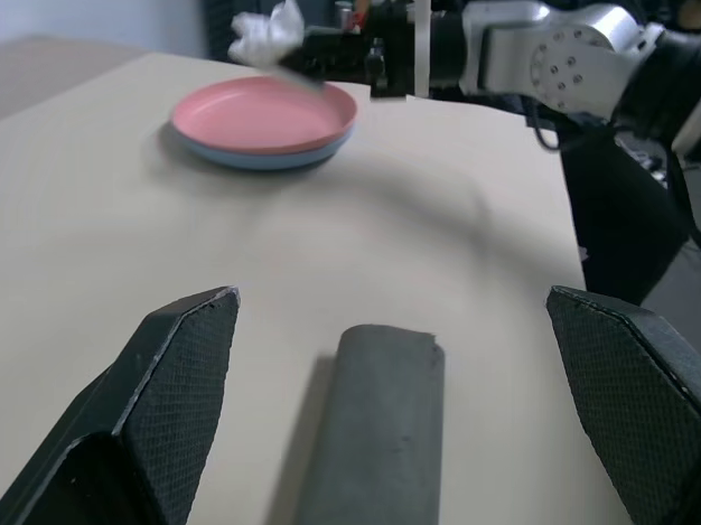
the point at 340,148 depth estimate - 47.5 centimetres.
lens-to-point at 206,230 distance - 35.5 centimetres.
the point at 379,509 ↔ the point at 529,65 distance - 29.9 centimetres.
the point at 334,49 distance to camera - 33.2 centimetres.
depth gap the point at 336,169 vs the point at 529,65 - 12.9 centimetres.
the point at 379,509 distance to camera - 17.3 centimetres.
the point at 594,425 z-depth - 8.2 centimetres.
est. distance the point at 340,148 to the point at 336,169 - 4.7 centimetres.
